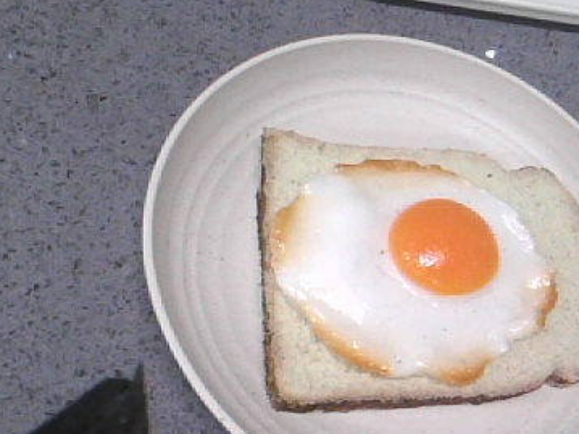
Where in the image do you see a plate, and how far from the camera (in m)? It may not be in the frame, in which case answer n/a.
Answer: (215, 197), 0.299 meters
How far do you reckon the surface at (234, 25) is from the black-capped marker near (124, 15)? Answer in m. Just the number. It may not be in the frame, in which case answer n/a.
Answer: n/a
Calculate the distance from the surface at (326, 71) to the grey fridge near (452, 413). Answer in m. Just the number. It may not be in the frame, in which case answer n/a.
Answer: n/a
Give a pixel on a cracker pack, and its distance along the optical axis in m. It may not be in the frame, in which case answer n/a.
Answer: n/a
